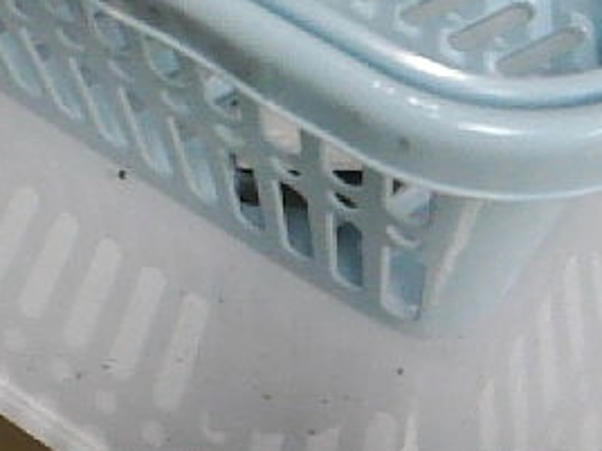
1. Depth estimate for the surface at (564,225), please. I need it in m. Tell me briefly.
It's roughly 0.401 meters from the lens.
2. How far away from the viewer does the surface at (210,369) sit? I need it in m. Tell me briefly.
I'd say 0.376 meters.
3. which is nearer, the surface at (176,59) or the surface at (484,95)
Tell me briefly.
Closer: the surface at (484,95)
4. How far does the camera sit from the surface at (207,335)? I need it in m. Tell me briefly.
That's 0.381 meters.
5. Based on this photo, what's the distance between the surface at (484,95) and the surface at (493,142)? I need it in m. Tell me briefly.
Best guess: 0.009 meters.
6. Estimate the camera's range to the surface at (493,142). I need it in m. Tell me briefly.
Somewhere near 0.200 meters.
